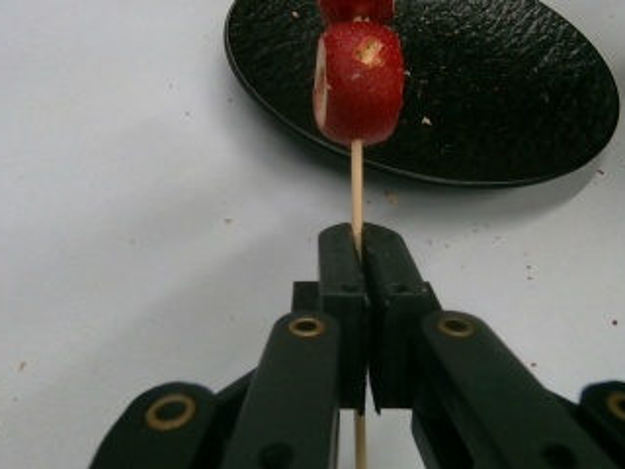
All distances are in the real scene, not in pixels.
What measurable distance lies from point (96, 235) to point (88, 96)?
0.086 metres

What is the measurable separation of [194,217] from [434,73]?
15.6 cm

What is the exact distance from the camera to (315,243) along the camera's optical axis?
172 mm

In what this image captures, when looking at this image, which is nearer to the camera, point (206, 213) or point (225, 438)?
point (225, 438)

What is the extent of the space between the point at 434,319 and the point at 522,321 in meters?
0.108

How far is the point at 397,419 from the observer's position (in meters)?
0.131

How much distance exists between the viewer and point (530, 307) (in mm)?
164

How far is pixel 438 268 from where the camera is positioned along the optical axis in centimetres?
17.1

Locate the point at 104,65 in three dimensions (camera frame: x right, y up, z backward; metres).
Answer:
(-0.110, 0.090, -0.223)

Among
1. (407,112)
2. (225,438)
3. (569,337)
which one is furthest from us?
(407,112)

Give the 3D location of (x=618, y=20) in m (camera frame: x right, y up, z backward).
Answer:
(0.229, 0.160, -0.315)

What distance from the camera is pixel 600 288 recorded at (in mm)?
173

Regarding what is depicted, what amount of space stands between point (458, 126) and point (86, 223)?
0.173m

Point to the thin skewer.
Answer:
(354,180)

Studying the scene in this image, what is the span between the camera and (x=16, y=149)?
0.606 feet

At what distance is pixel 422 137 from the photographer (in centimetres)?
19.8

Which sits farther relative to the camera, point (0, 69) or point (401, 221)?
point (0, 69)

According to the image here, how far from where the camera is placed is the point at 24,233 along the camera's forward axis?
0.529 feet
